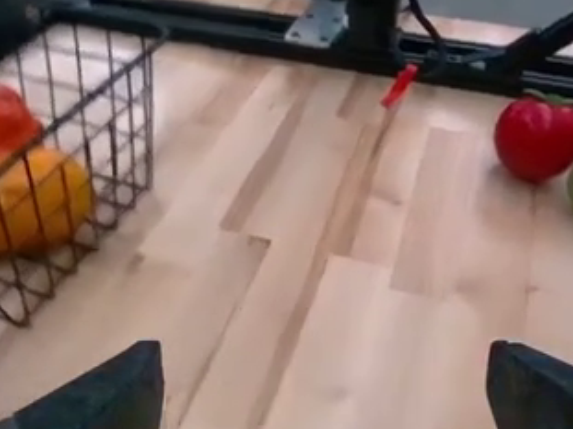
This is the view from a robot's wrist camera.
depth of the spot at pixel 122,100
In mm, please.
Somewhere near 538 mm.
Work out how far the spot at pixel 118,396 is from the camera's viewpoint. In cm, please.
It's about 8.0 cm away.
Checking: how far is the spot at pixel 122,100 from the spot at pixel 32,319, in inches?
I get 9.4 in.
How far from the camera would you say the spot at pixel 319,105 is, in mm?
That's 585 mm.
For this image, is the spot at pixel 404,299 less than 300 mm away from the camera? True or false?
false
